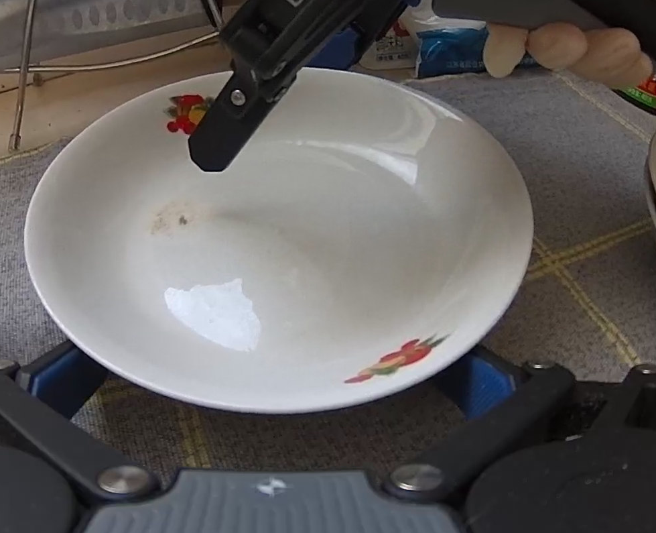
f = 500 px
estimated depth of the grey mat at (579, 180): 9 inches
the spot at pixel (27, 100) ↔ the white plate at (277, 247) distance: 9 inches
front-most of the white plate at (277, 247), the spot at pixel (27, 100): the white plate at (277, 247)
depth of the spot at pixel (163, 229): 7 inches
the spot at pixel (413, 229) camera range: 7 inches
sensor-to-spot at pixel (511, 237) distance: 6 inches
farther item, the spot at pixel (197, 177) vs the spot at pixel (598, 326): the spot at pixel (197, 177)
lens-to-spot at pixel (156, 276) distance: 6 inches
